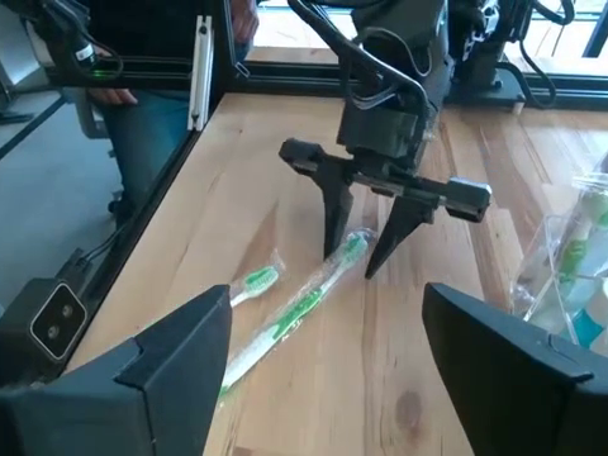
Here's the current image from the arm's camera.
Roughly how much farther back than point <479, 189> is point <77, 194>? Something like 1362 mm.
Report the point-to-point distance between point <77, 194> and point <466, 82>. That's roughly 1607 mm.
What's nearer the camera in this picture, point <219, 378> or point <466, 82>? Point <219, 378> is the nearer one.
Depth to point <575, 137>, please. Approximately 508 mm.
